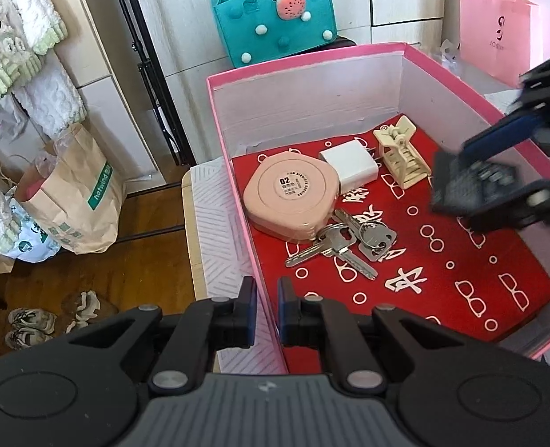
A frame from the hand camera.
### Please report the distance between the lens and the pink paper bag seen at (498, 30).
Somewhere near 27.3 in.

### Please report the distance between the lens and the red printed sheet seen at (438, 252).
Somewhere near 9.2 in.

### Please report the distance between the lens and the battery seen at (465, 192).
Somewhere near 6.1 in.

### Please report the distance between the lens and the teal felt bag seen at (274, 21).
Somewhere near 27.3 in.

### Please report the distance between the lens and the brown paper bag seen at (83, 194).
Somewhere near 33.5 in.

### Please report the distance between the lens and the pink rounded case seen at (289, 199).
Somewhere near 10.4 in.

